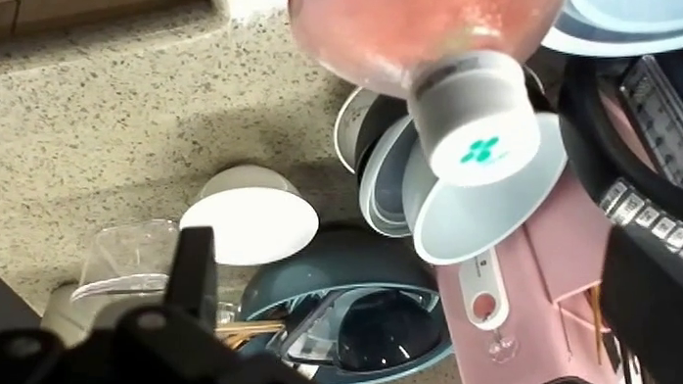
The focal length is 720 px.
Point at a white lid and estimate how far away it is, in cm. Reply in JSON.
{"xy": [264, 221], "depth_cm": 65.9}
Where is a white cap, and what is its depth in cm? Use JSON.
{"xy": [474, 114], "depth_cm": 18.5}
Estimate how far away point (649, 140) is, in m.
0.496
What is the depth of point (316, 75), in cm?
59.7
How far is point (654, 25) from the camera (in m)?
0.442
